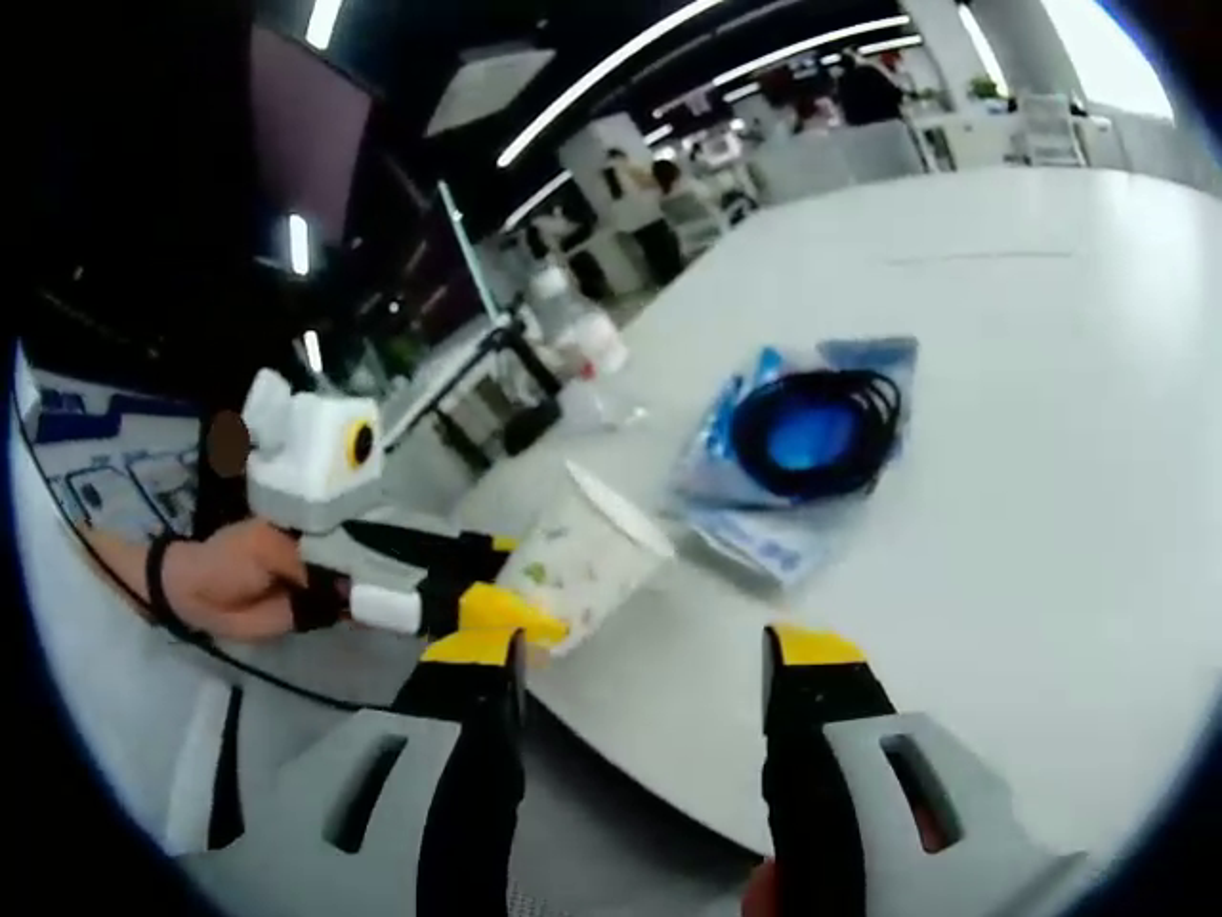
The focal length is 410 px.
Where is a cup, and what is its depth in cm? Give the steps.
Pixel: (592, 549)
Edges: (539, 519), (620, 606)
Size in the image = √((620 − 539)² + (606 − 519)²) = 119 px
Real size ≈ 5.4 cm
Depth = focal length × real size / size in the image = 410 × 5.4 / 119 = 18.6 cm
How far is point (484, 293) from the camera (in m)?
0.532
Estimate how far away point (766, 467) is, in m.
0.237
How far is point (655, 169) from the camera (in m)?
2.461
